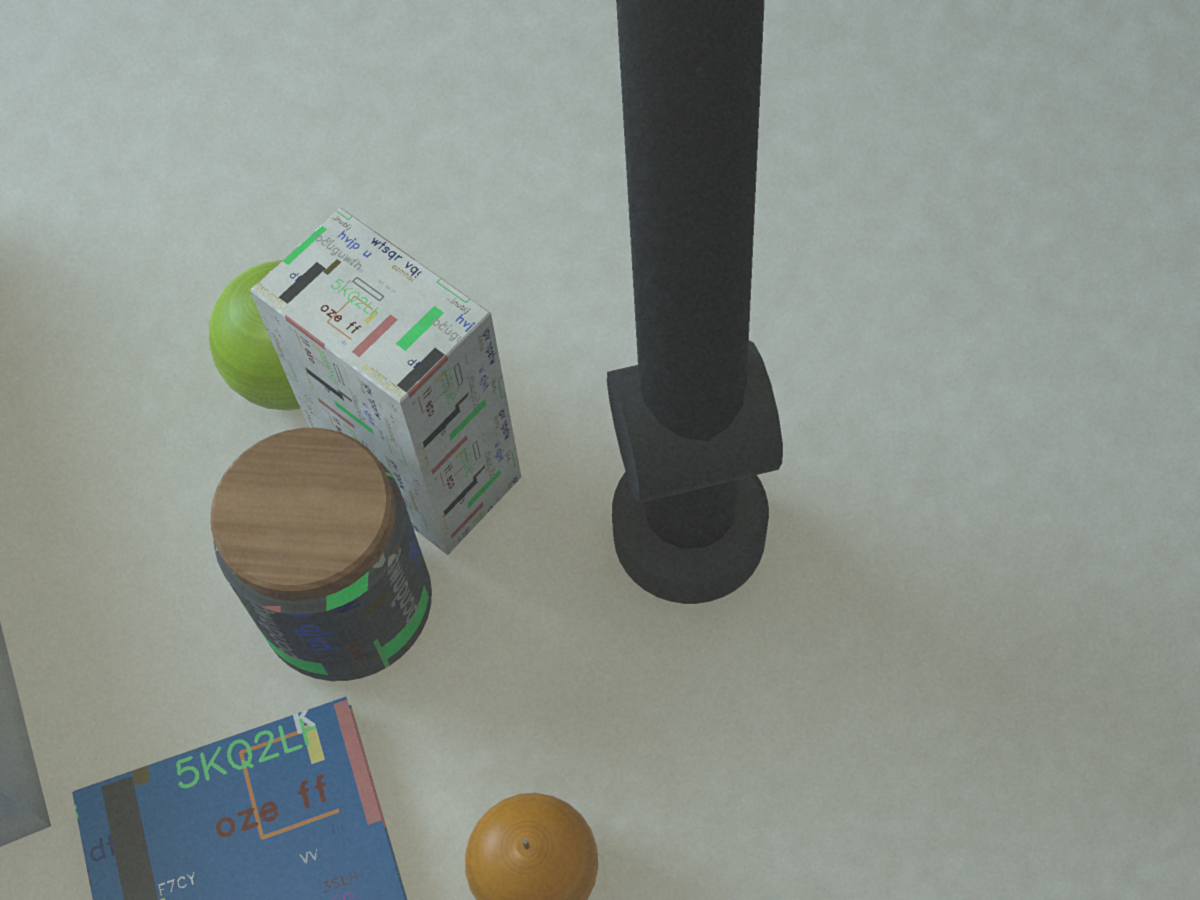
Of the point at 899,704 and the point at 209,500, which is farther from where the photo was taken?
the point at 209,500

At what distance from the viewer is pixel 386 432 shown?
685 millimetres

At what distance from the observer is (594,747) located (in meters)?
0.728

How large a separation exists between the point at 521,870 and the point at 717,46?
364 millimetres

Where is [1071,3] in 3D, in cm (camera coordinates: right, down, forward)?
(29.1, -27.6, 93.7)

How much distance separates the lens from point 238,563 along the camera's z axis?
0.654 meters

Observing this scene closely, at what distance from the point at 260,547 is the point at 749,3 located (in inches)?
13.07

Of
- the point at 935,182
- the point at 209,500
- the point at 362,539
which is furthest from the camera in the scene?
the point at 935,182

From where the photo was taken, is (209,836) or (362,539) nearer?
(362,539)

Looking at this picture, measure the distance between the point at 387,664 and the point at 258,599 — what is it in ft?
0.318

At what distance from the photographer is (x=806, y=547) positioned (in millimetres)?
772

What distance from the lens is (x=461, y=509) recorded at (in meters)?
0.757

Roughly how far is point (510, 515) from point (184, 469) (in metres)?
0.177

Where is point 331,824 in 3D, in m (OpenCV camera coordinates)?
(-0.124, 0.173, 0.702)

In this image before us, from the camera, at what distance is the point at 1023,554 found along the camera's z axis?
2.513ft

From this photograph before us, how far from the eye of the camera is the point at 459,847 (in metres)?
0.708

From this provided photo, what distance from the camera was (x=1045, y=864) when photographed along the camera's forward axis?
69.4cm
